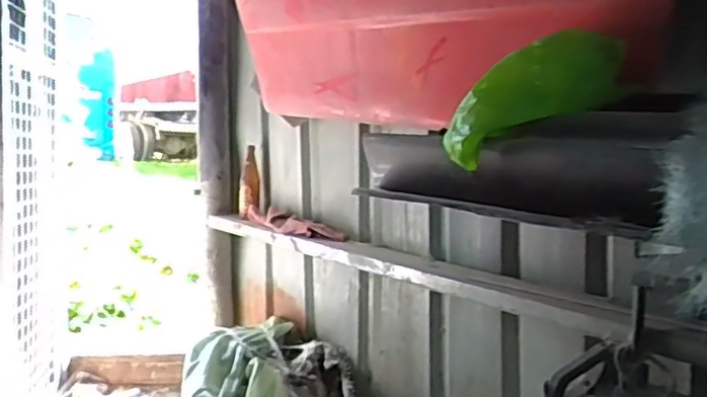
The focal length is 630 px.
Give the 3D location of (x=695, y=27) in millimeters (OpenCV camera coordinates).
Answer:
(584, -292, 1075)

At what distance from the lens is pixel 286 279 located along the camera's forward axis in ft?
6.64

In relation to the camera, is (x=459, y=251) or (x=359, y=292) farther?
(x=359, y=292)

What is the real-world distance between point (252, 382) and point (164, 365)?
0.91m

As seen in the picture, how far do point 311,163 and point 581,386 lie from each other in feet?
3.50

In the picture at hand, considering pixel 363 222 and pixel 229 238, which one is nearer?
pixel 363 222

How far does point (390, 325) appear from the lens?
5.542 feet

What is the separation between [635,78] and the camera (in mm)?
987

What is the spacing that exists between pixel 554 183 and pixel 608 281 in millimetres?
456

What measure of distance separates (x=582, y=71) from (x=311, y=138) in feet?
3.52

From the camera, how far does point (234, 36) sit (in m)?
2.15

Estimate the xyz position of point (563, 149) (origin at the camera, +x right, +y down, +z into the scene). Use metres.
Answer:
(0.288, -0.067, 0.862)

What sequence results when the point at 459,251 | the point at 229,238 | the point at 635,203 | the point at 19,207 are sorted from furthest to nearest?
1. the point at 229,238
2. the point at 19,207
3. the point at 459,251
4. the point at 635,203

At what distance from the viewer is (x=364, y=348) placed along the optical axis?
176.9 centimetres

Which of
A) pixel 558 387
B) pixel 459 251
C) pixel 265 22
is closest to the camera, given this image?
pixel 558 387

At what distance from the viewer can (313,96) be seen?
5.541 feet

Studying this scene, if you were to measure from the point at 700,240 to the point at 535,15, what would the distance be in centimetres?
62.8

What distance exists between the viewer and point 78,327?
2.60 meters

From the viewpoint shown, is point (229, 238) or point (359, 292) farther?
point (229, 238)

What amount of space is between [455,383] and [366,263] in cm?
36.5

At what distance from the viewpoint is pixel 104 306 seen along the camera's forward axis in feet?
8.90

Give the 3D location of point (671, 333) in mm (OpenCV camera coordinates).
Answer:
(522, 222, 1034)

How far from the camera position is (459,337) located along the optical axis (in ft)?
4.96
